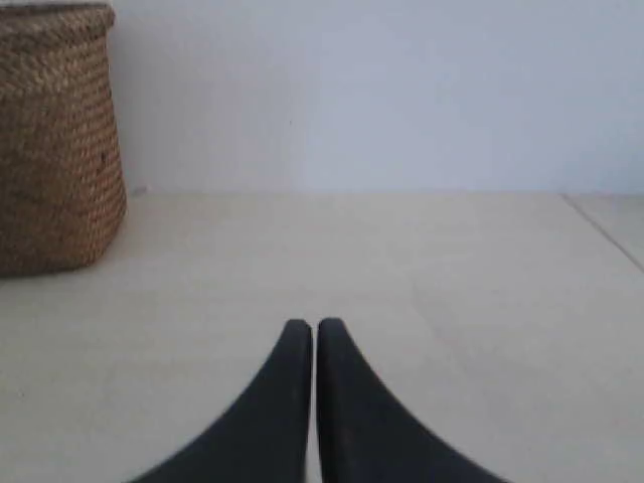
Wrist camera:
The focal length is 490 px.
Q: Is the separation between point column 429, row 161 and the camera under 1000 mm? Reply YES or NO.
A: YES.
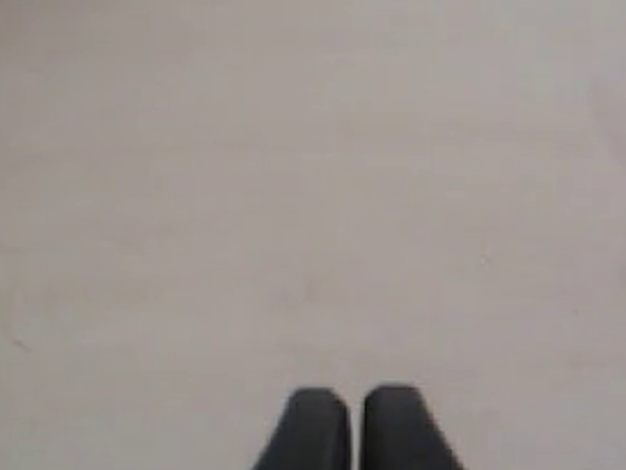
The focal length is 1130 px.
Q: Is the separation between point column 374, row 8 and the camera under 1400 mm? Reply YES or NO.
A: YES.
